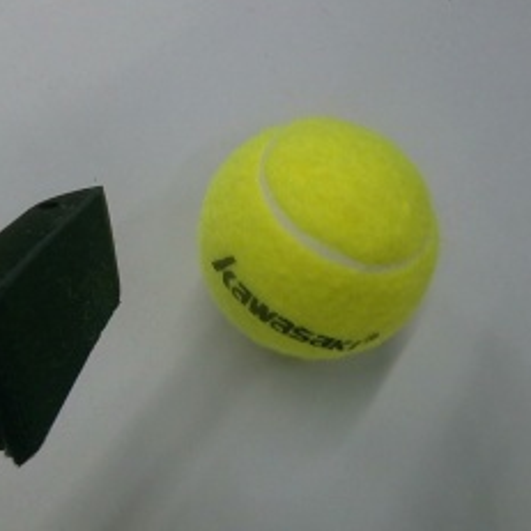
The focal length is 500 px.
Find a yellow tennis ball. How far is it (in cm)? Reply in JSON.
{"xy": [320, 235], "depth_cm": 11.0}
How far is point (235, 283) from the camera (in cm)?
12.0
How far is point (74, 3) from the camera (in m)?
0.21
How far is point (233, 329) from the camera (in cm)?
16.0
